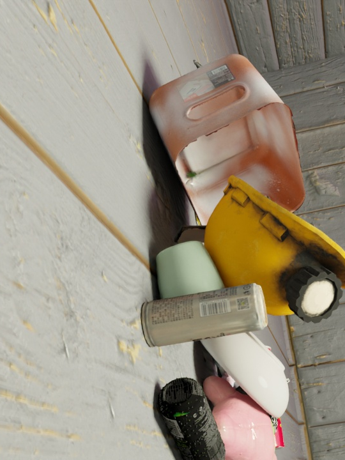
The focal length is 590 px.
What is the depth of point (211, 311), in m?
0.639
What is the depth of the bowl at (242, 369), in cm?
92.4
